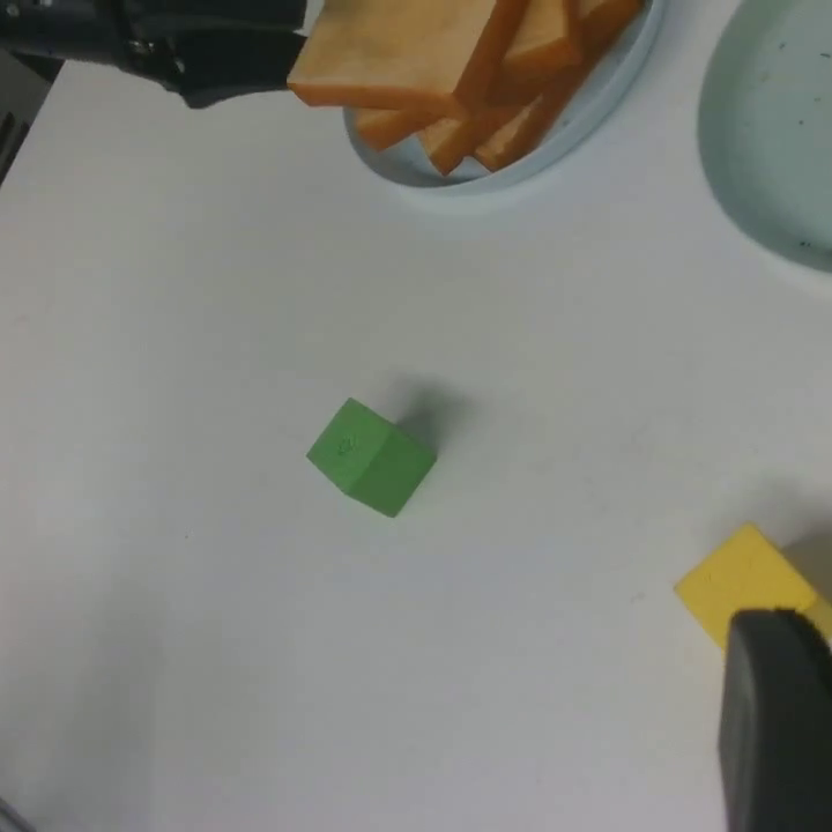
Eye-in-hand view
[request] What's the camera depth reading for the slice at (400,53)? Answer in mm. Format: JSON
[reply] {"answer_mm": 487}
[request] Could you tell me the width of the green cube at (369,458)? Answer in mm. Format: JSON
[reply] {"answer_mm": 47}
